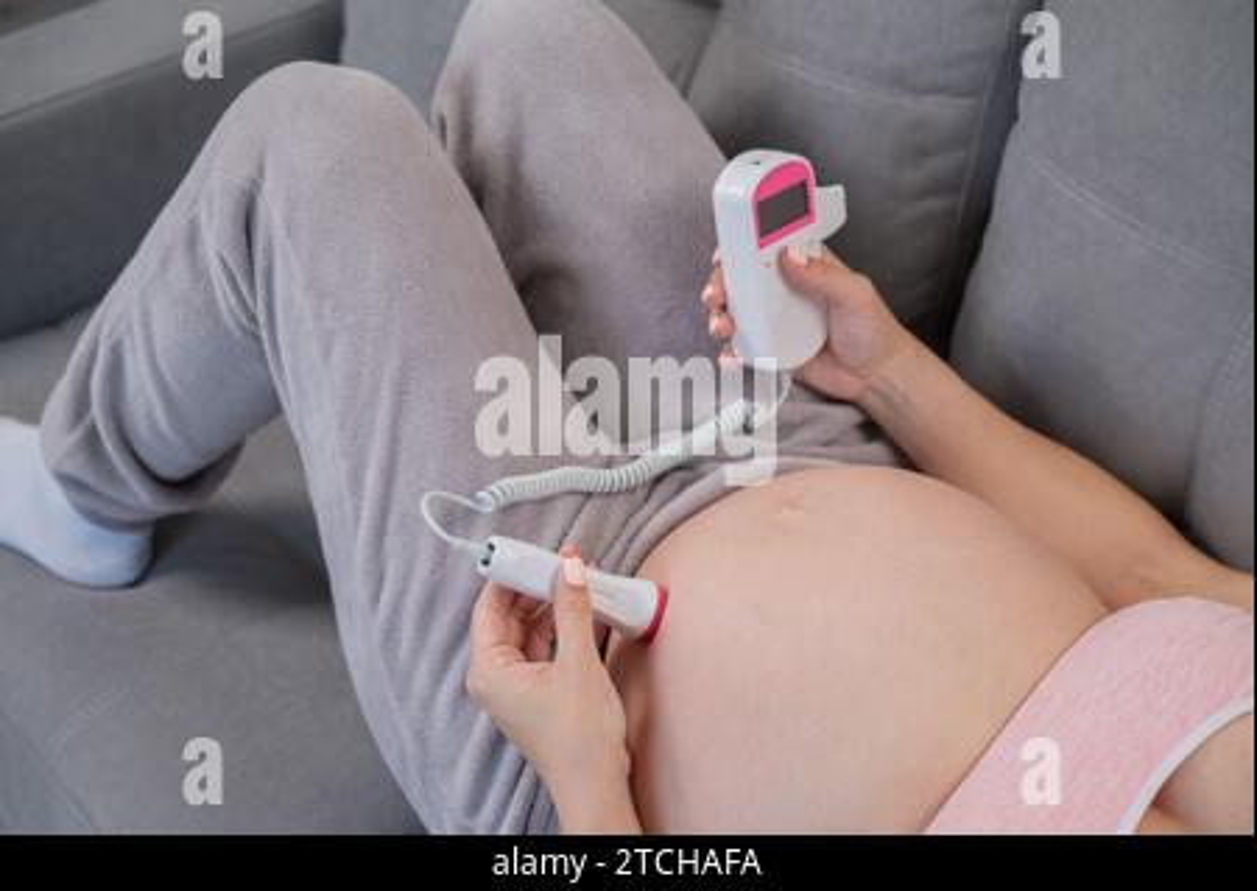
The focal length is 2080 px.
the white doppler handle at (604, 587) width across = 0.03m
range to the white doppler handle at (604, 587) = 1.25m
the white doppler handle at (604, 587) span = 0.11m
